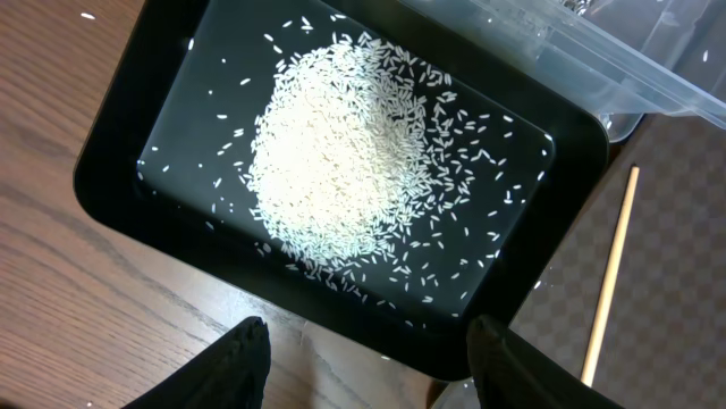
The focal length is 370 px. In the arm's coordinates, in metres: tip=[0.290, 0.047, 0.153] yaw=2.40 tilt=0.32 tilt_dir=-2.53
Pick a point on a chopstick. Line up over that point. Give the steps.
Chopstick: pixel (621, 231)
Where the gripper would land: (347, 221)
Gap right in the picture ≈ 0.201 m
Gap up in the picture ≈ -0.007 m
Picture right, in the arm's axes = (cos(yaw), sin(yaw)) = (cos(2.40), sin(2.40)) = (-0.737, 0.675)
Picture up, in the arm's axes = (-sin(yaw), cos(yaw)) = (-0.675, -0.737)
Move = gap right · picture right + gap up · picture up = 0.201 · (-0.737, 0.675) + (-0.007) · (-0.675, -0.737) = (-0.143, 0.141) m
Goal = tip + move = (0.290, 0.047) + (-0.143, 0.141) = (0.147, 0.188) m
Length of the move = √((-0.143)² + 0.141²) = 0.201 m
Already lined up (within 0.02 m)? 0.201 ≥ 0.02, so no
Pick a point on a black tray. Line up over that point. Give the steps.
Black tray: pixel (154, 208)
Where the gripper would land: (347, 221)
Gap right in the picture ≈ -0.130 m
Gap up in the picture ≈ 0.009 m
Picture right, in the arm's axes = (cos(yaw), sin(yaw)) = (cos(2.40), sin(2.40)) = (-0.737, 0.675)
Picture up, in the arm's axes = (-sin(yaw), cos(yaw)) = (-0.675, -0.737)
Move = gap right · picture right + gap up · picture up = -0.130 · (-0.737, 0.675) + 0.009 · (-0.675, -0.737) = (0.090, -0.094) m
Goal = tip + move = (0.290, 0.047) + (0.090, -0.094) = (0.380, -0.047) m
Length of the move = √(0.090² + (-0.094)²) = 0.130 m
Already lined up (within 0.02 m)? 0.130 ≥ 0.02, so no
